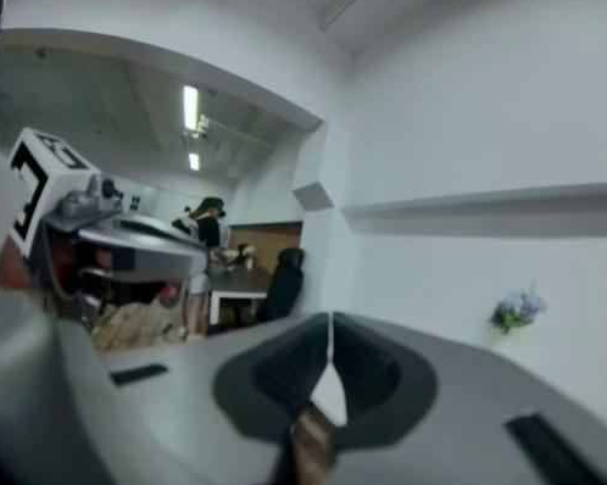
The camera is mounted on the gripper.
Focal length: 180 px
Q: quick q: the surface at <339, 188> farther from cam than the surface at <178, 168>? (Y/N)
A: N
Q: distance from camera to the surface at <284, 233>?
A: 2.36 m
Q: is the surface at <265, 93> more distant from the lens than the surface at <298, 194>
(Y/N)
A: N
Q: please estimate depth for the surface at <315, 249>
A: 1.27 m
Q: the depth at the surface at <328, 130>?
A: 1.11 m
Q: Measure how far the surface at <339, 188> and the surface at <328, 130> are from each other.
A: 0.41 m
